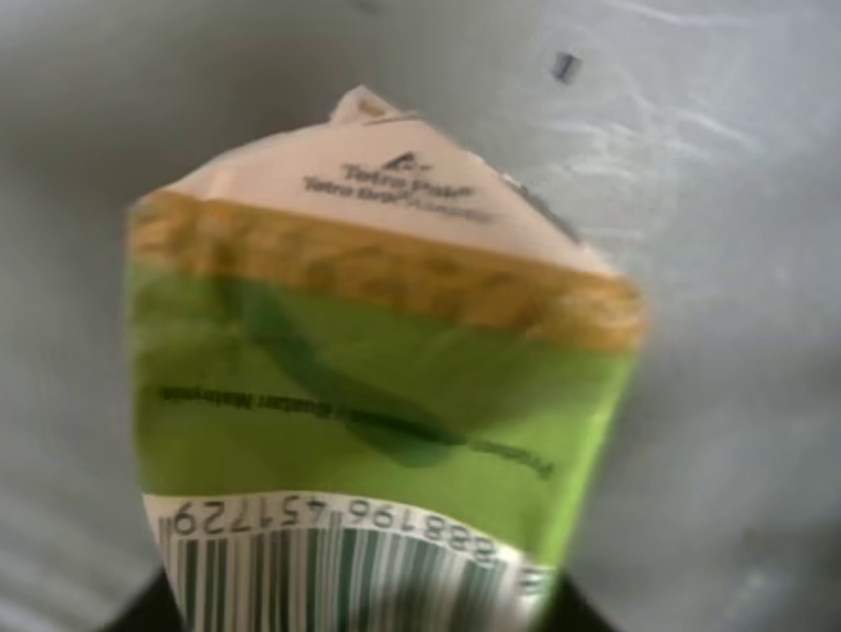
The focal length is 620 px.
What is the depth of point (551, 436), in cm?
6.6
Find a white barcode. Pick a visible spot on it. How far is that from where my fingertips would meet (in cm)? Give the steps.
Where the fingertips would meet: pixel (341, 528), depth: about 9.5 cm
White barcode: pixel (304, 570), depth: about 6.2 cm
Forward = object depth - fingertip depth = 6.2 - 9.5 = -3.3 cm
Right of the fingertips: about -0.3 cm
Down from the fingertips: about -0.7 cm
Straight-line distance = sqrt(forward^2 + right^2 + down^2) = sqrt((-3.3)^2 + (-0.3)^2 + (-0.7)^2) = 3.4 cm
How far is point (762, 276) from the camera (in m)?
0.091
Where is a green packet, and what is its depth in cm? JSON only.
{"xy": [385, 329], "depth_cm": 6.4}
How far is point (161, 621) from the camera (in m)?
0.061
